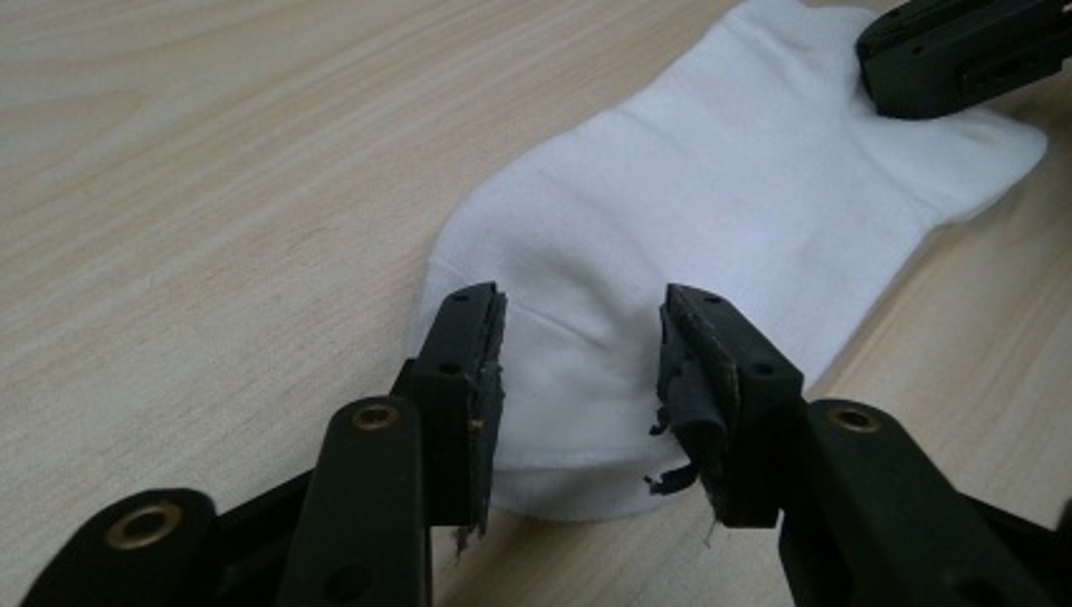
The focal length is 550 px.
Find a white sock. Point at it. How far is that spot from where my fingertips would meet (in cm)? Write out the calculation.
Where the fingertips would meet: pixel (583, 340), depth ≈ 11.4 cm
White sock: pixel (739, 188), depth ≈ 13.7 cm
Forward = object depth - fingertip depth = 13.7 - 11.4 = 2.3 cm
Right of the fingertips ≈ 4.1 cm
Down from the fingertips ≈ -3.6 cm
Total distance = √(forward² + right² + down²) = √(2.3² + 4.1² + (-3.6)²) = 5.9 cm
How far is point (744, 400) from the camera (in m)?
0.07
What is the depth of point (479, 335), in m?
0.08
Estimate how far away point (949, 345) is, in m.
0.14
